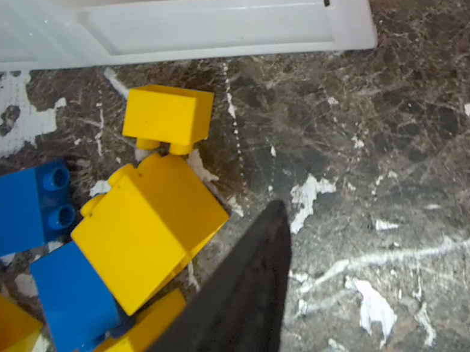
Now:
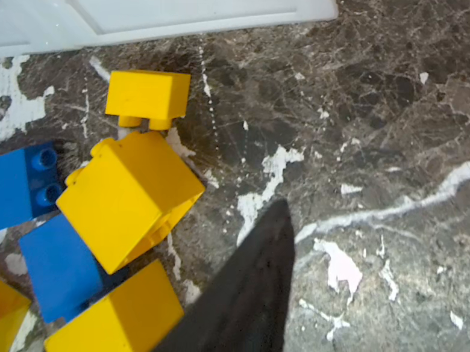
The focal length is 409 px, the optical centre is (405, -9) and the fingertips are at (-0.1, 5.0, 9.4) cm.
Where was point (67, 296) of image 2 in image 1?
[82, 327]
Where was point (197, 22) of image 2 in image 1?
[222, 47]
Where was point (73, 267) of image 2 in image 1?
[88, 298]
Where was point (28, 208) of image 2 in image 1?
[39, 231]
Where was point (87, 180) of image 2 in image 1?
[103, 212]
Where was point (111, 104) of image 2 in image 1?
[129, 126]
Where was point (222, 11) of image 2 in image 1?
[250, 37]
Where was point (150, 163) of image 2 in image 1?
[171, 192]
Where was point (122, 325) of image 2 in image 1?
out of view
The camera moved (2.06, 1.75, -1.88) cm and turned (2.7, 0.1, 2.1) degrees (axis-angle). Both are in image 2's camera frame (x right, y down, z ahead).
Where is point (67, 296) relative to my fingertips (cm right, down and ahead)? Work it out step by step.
Match in image 1: (82, 327)
Lens distortion: small
With the camera's turn undone = (82, 327) rotated by (-2.7, -0.1, -2.1) degrees = (81, 373)
Parallax in y = 373 - 296 = 77 px
Pixels from centre = 373 - (-9) = 382 px
Depth = (focal length × move down - pixels from centre × move ahead) / parallax = (409 × 1.75 - 382 × (-1.88)) / 77 = (715.75 - (-718.16)) / 77 = 1433.91 / 77 = 18.6 cm
Right of the camera ≈ -15.5 cm
Down from the camera ≈ 13.1 cm
From the fingertips = (right, down, depth) - fingertips = (-15.5, 13.1, 18.6) - (-0.1, 5.0, 9.4) = (-15.4, 8.1, 9.2) cm
Between the fingers? no
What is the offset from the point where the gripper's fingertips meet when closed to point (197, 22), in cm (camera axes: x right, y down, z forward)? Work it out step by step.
Match in image 1: (222, 47)
Lens distortion: small
With the camera's turn undone = (222, 47) rotated by (-2.7, -0.1, -2.1) degrees = (222, 74)
Parallax in y = 74 - 22 = 52 px
Pixels from centre = 74 - (-9) = 83 px
Depth = (focal length × move down - pixels from centre × move ahead) / parallax = (409 × 1.75 - 83 × (-1.88)) / 52 = (715.75 - (-156.04)) / 52 = 871.79 / 52 = 16.8 cm
Right of the camera = (x - centre x) × depth / focal length = (197 - 405) × 16.8 / 409 = -8.5 cm
Down from the camera = (y - centre y) × depth / focal length = (22 - (-9)) × 16.8 / 409 = 1.3 cm
From the fingertips = (right, down, depth) - fingertips = (-8.5, 1.3, 16.8) - (-0.1, 5.0, 9.4) = (-8.4, -3.7, 7.4) cm
Between the fingers? no
